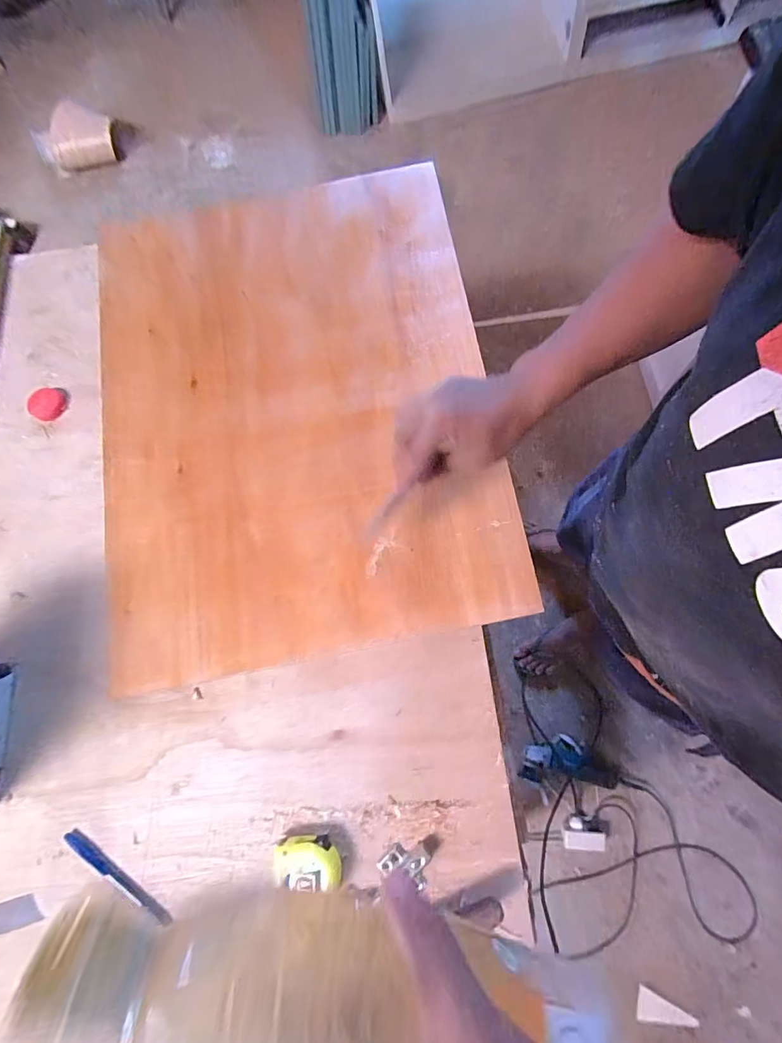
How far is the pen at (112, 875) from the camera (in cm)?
49.0
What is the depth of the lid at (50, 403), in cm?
63.1
